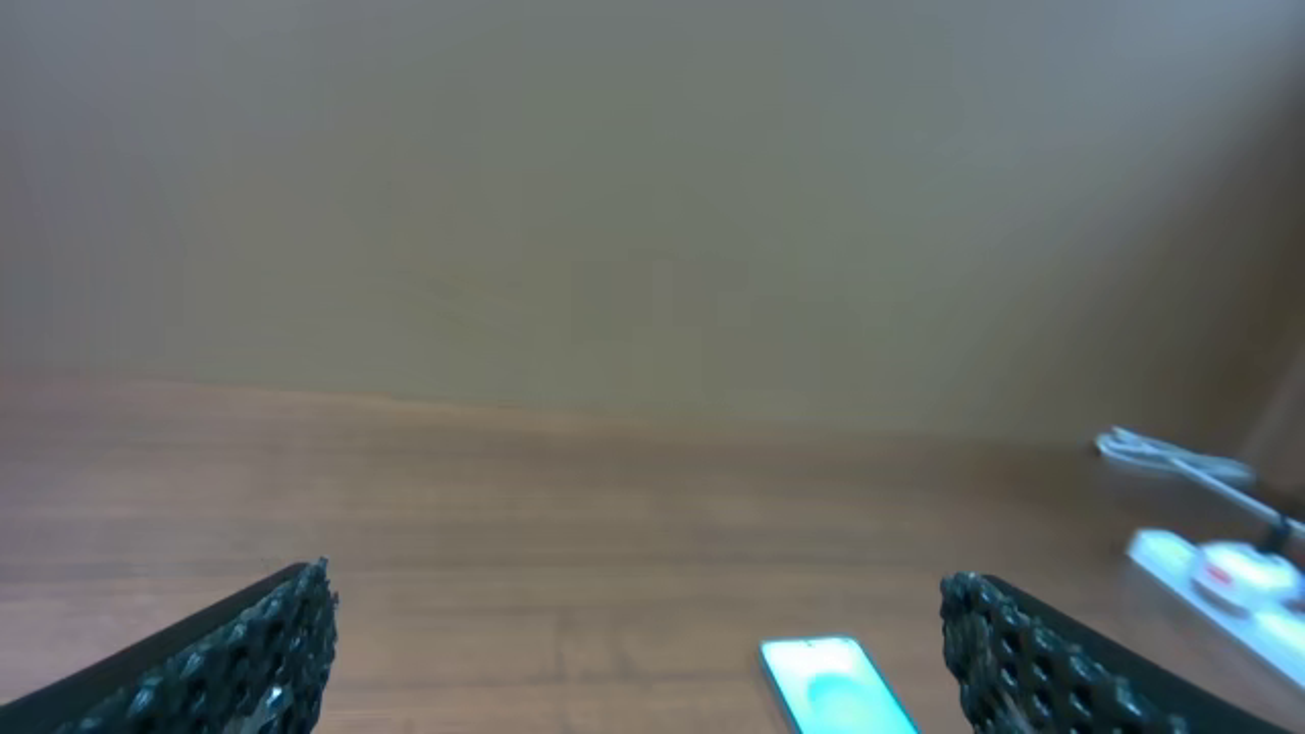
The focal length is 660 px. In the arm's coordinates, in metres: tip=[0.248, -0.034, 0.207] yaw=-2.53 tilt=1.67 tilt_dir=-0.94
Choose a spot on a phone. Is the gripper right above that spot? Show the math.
Phone: at (841, 702)
Where the gripper would land: below the picture
Error right in the picture ≈ 0.147 m
Error up in the picture ≈ 0.203 m
Picture right, in the arm's axes = (cos(yaw), sin(yaw)) = (cos(-2.53), sin(-2.53)) = (-0.819, -0.574)
Picture up, in the arm's axes = (-sin(yaw), cos(yaw)) = (0.574, -0.819)
Move = error right × picture right + error up × picture up = 0.147 × (-0.819, -0.574) + 0.203 × (0.574, -0.819) = (-0.004, -0.251) m
Goal = tip + move = (0.248, -0.034) + (-0.004, -0.251) = (0.244, -0.285) m
Length of the move = √((-0.004)² + (-0.251)²) = 0.251 m
Lined up (within 0.02 m)? 0.251 ≥ 0.02, so no
